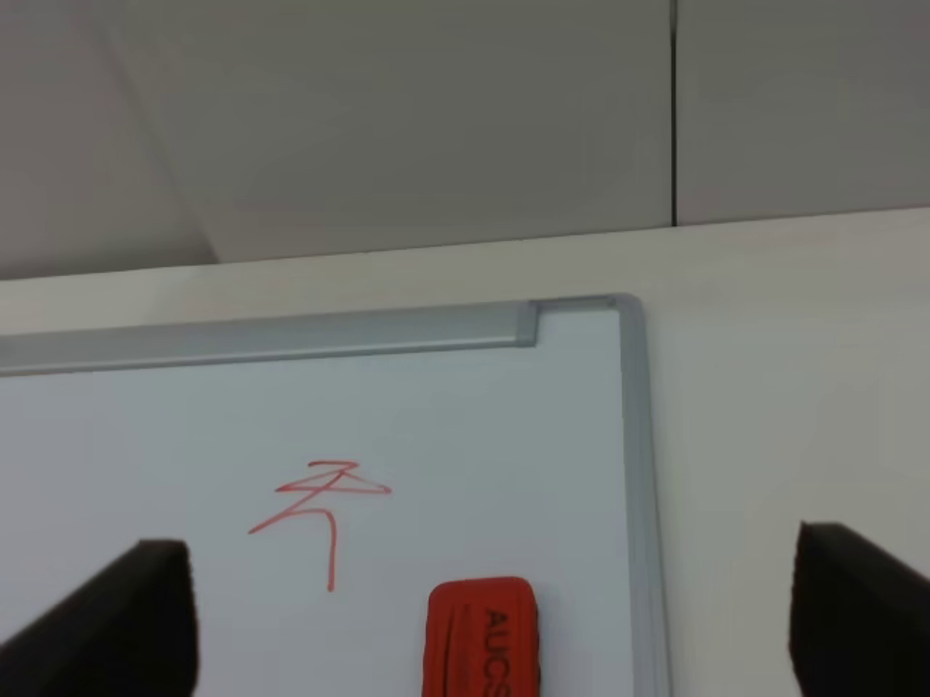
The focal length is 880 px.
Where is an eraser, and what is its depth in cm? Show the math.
Position in the image: (484, 645)
Opposite edges: (426, 636), (538, 636)
Span in the image = 538 - 426 = 112 px
True span ~ 5.8 cm
Depth = focal length * true span / span in the image = 880 * 5.8 / 112 = 45.6 cm
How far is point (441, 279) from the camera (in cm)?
70.8
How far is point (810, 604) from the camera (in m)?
0.113
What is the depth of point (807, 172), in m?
0.667
